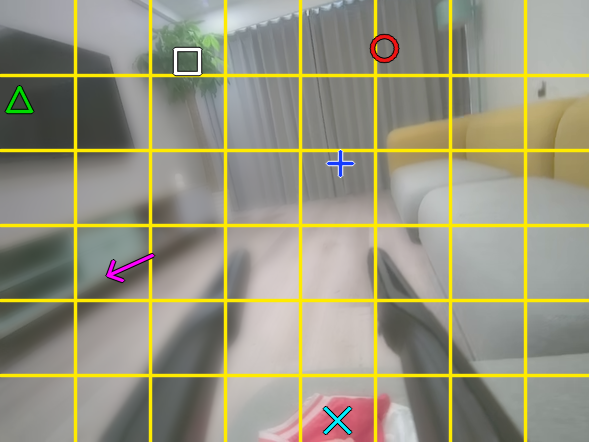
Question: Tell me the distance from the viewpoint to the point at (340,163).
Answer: 3.52 metres

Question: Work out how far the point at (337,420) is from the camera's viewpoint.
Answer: 0.24 metres

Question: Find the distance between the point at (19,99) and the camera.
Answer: 1.63 metres

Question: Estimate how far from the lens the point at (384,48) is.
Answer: 3.15 metres

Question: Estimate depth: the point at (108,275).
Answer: 1.71 metres

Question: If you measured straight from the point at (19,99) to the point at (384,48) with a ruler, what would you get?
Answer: 3.09 metres

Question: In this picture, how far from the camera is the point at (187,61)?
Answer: 2.71 metres

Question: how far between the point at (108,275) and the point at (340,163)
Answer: 2.60 metres

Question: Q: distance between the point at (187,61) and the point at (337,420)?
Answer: 3.09 metres

